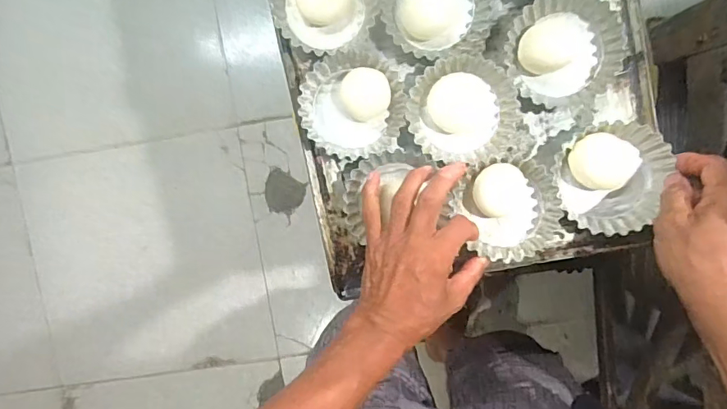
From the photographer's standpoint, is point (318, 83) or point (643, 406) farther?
point (643, 406)

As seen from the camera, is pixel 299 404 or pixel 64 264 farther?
pixel 64 264

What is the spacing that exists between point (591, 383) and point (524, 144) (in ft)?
2.867

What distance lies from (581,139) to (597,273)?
599 millimetres

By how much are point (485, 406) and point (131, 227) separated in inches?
38.12

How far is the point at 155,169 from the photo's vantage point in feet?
3.818

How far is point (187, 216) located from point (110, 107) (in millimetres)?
314

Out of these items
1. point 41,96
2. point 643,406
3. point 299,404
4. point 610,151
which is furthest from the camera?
point 41,96

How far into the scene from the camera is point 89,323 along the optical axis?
47.09 inches

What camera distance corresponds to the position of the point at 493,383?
0.616 m

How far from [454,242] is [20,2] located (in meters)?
1.230

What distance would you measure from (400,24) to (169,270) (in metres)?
0.953

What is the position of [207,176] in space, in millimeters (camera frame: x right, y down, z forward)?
(-383, -67, 1161)

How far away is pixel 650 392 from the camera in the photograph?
0.786 metres

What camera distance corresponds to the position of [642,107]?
440 mm

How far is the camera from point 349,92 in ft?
1.525

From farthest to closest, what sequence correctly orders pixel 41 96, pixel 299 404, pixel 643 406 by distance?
pixel 41 96, pixel 643 406, pixel 299 404

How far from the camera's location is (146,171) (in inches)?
45.77

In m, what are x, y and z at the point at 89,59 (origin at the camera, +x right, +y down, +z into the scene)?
(-0.640, -0.337, 1.103)

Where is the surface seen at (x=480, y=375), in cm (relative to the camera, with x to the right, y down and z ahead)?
(15.9, 23.3, 64.4)

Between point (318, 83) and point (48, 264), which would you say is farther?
point (48, 264)

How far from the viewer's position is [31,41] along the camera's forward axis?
44.03 inches

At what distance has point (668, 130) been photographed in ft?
2.536
